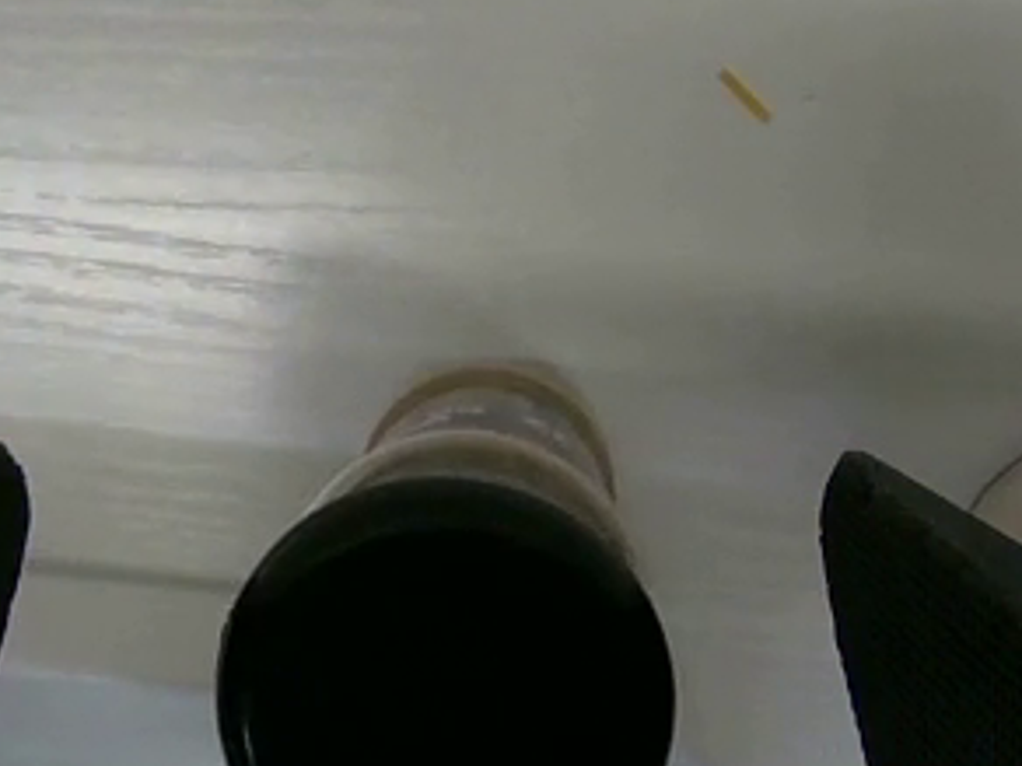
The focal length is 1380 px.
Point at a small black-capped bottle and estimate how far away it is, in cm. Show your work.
Position in the image: (446, 673)
Edges: (222, 733), (646, 597)
Size in the image = √((646 - 222)² + (733 - 597)²) = 445 px
Physical size ≈ 3.9 cm
Distance from the camera = focal length × physical size / size in the image = 1380 × 3.9 / 445 = 12.1 cm
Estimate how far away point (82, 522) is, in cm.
22.6
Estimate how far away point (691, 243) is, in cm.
21.8
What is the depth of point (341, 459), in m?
0.22
